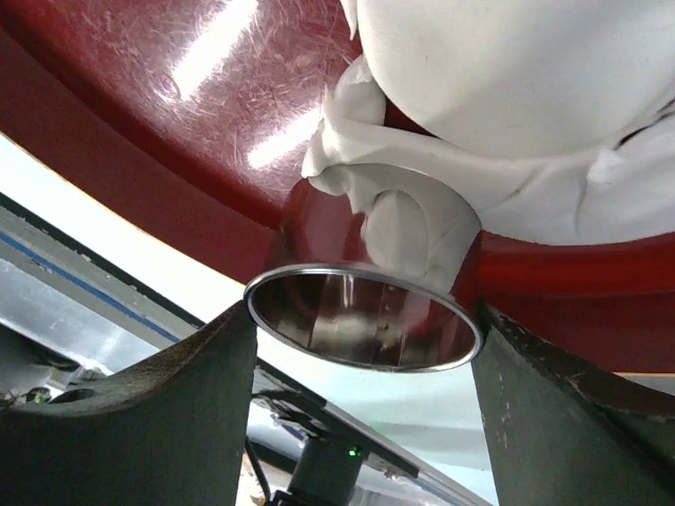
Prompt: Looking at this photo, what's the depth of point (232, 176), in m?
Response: 0.171 m.

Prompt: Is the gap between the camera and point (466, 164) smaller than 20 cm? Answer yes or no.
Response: Yes.

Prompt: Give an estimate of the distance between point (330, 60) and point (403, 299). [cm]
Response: The distance is about 8.4 cm.

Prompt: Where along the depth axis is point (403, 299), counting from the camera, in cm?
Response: Depth: 16.1 cm.

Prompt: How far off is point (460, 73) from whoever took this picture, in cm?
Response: The depth is 9.5 cm.

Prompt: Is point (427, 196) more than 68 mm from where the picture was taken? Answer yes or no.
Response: Yes.

